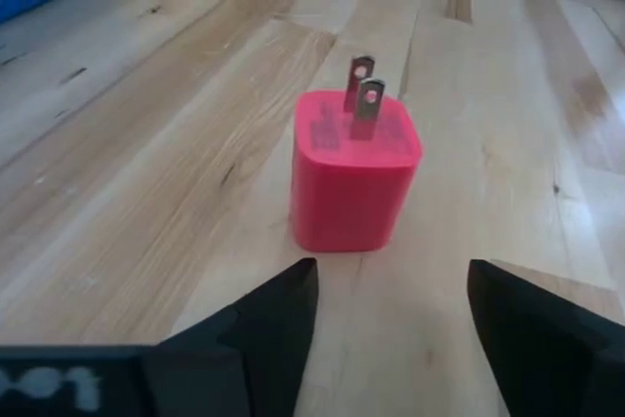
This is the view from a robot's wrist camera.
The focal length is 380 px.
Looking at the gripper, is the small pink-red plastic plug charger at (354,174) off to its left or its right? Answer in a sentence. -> The lateral correction needed for the small pink-red plastic plug charger at (354,174) is to the left.
